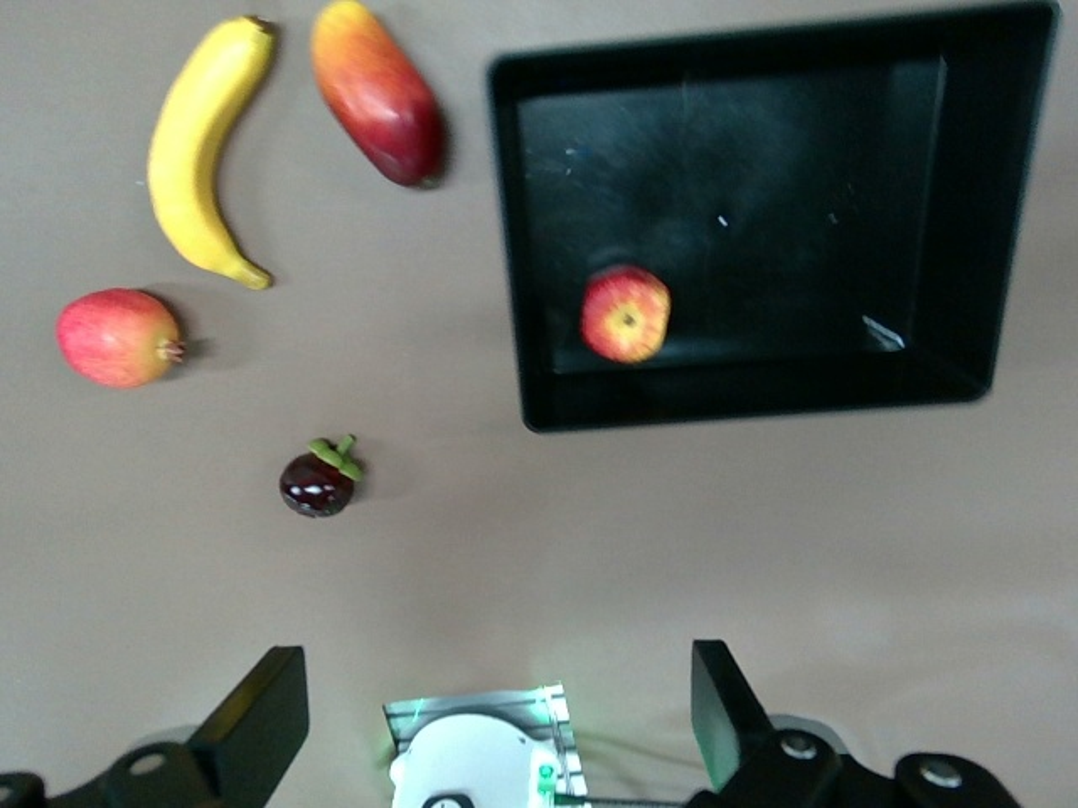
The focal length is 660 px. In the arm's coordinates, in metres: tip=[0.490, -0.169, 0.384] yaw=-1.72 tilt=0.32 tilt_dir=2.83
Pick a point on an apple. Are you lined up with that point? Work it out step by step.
Apple: at (627, 302)
Going straight down, the gripper lands at: (553, 297)
Error right in the picture ≈ 0.054 m
Error up in the picture ≈ 0.010 m
Picture right, in the arm's axes = (cos(yaw), sin(yaw)) = (cos(-1.72), sin(-1.72)) = (-0.149, -0.989)
Picture up, in the arm's axes = (-sin(yaw), cos(yaw)) = (0.989, -0.149)
Move = error right × picture right + error up × picture up = 0.054 × (-0.149, -0.989) + 0.010 × (0.989, -0.149) = (0.002, -0.055) m
Target = tip + move = (0.490, -0.169) + (0.002, -0.055) = (0.492, -0.224) m
Distance to move = √(0.002² + (-0.055)²) = 0.055 m
Lined up (within 0.02 m)? 0.055 ≥ 0.02, so no
